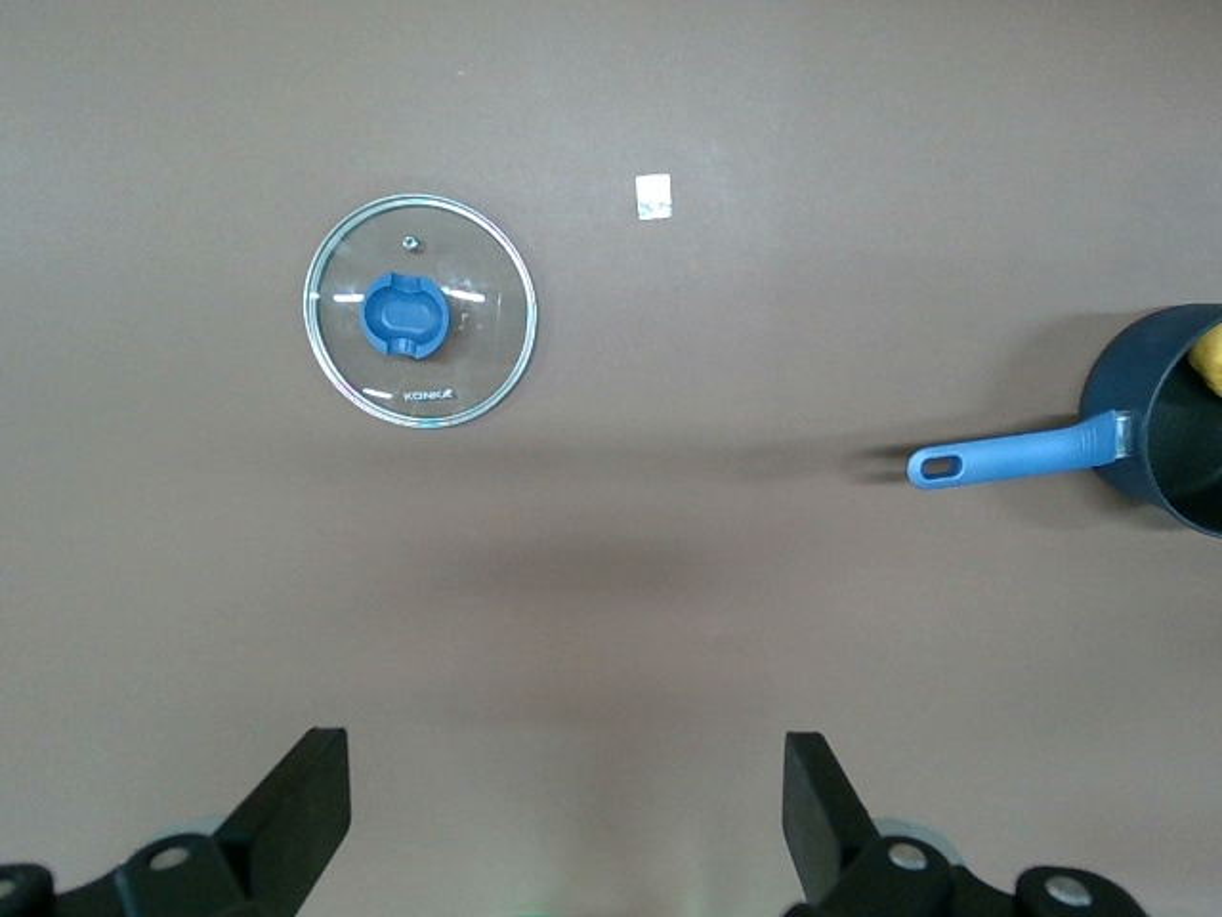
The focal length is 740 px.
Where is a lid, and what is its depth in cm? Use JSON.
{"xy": [421, 312], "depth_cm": 51.5}
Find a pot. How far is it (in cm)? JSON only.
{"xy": [1167, 417], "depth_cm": 59.1}
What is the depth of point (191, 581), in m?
0.607
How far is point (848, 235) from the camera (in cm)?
55.4
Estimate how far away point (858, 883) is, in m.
0.100
